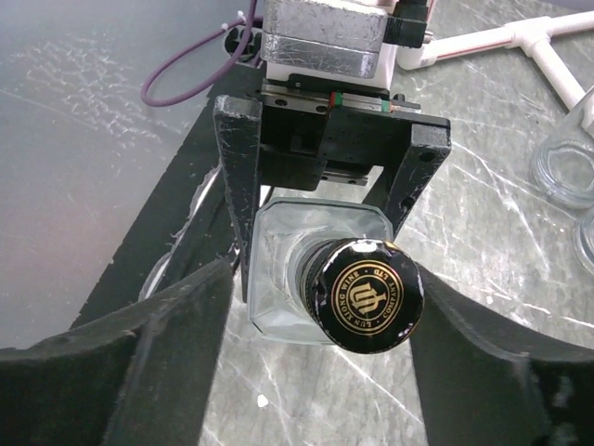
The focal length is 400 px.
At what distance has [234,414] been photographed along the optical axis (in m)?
0.359

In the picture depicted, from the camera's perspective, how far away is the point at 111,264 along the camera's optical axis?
41.7 cm

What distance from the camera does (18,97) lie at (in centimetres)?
51.7

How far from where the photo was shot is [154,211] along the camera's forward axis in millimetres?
442

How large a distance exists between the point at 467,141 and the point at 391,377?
0.298 meters

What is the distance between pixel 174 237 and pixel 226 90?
206 mm

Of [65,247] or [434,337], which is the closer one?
[434,337]

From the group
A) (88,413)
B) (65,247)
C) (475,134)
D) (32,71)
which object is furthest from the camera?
(32,71)

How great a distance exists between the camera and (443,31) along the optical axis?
57.0 cm

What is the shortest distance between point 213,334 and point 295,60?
0.321 ft

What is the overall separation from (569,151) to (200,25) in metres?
0.514

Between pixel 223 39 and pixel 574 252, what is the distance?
1.688ft

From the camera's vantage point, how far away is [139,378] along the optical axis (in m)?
0.084

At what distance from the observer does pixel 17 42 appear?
1.834 feet

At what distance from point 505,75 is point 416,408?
0.449 metres

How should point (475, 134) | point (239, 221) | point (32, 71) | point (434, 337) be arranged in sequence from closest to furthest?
point (434, 337), point (239, 221), point (475, 134), point (32, 71)

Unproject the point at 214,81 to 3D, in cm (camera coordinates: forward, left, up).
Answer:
(52.3, 10.4, 18.1)

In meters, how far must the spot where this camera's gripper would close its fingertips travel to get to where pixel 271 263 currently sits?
0.033

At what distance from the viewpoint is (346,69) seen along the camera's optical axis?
14.3 centimetres

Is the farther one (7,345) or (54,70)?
(54,70)

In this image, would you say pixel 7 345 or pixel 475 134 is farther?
pixel 475 134

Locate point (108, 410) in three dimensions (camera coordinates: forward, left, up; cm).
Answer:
(7.2, 3.3, -3.2)

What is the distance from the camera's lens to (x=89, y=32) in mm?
566

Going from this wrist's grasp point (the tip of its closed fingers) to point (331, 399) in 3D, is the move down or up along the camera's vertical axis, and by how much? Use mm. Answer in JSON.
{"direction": "down", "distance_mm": 141}

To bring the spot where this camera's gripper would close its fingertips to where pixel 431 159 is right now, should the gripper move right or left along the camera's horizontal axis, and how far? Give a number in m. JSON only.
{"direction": "right", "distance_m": 0.060}

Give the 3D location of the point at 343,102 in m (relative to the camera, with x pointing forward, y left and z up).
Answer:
(0.189, -0.022, 0.057)

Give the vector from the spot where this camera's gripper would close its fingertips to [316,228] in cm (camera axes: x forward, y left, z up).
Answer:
(3.0, -0.2, 1.6)
